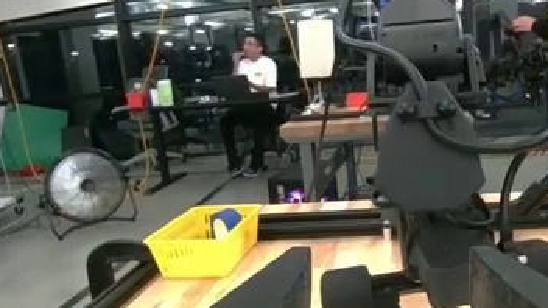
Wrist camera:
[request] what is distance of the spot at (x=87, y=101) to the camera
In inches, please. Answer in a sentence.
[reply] The camera is separated from the spot at (x=87, y=101) by 205.0 in.
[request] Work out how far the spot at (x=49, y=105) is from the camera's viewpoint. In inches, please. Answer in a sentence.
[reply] The range from the camera to the spot at (x=49, y=105) is 206.6 in.
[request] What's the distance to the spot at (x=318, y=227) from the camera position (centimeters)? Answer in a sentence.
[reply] The range from the camera to the spot at (x=318, y=227) is 76.6 cm.
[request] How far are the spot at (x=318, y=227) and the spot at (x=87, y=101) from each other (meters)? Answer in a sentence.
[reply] Measured in 3D, the distance from the spot at (x=318, y=227) to the spot at (x=87, y=101) is 4.845 m.
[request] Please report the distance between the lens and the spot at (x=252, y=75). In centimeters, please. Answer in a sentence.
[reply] Measured from the camera, the spot at (x=252, y=75) is 404.2 cm away.
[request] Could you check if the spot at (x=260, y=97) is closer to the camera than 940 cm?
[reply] Yes
